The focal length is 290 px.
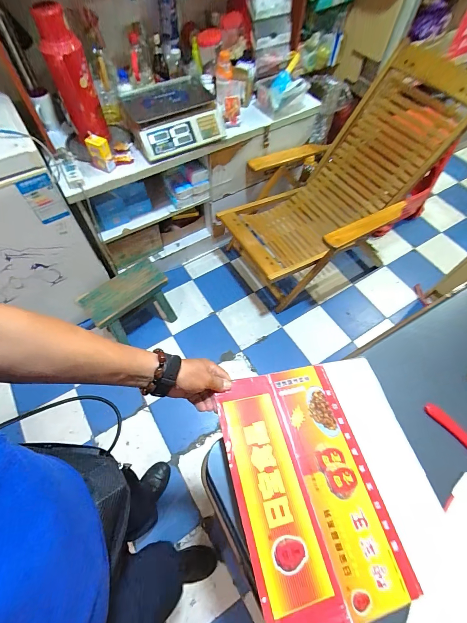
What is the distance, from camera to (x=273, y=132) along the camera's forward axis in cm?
127.7

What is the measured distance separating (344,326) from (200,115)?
1135 mm

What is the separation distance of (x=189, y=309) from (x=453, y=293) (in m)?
1.08

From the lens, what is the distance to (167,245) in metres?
1.50

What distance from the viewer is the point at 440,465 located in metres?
0.51

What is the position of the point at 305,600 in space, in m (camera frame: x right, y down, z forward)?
(0.090, 0.363, 0.361)

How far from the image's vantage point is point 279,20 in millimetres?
1181

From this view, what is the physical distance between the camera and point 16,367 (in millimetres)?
314

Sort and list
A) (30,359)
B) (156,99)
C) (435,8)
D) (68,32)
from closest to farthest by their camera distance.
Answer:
(30,359) < (68,32) < (156,99) < (435,8)

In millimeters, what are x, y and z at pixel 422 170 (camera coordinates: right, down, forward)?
(757, -563, 1200)

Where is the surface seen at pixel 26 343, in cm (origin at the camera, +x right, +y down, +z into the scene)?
(-22.6, 3.5, 30.9)

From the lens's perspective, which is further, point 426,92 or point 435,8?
point 426,92

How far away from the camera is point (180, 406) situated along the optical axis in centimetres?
125.0

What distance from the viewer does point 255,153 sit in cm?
127.4

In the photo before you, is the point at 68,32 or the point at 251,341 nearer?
the point at 68,32

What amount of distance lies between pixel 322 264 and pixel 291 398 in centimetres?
93.2

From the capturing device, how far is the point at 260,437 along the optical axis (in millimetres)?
458

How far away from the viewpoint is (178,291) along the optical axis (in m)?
1.52

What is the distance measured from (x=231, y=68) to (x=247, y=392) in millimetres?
1217

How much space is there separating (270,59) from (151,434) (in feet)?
5.28

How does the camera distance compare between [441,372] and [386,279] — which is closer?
[441,372]

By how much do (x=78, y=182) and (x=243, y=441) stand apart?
1006 millimetres

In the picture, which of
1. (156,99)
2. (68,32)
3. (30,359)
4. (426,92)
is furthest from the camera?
(426,92)
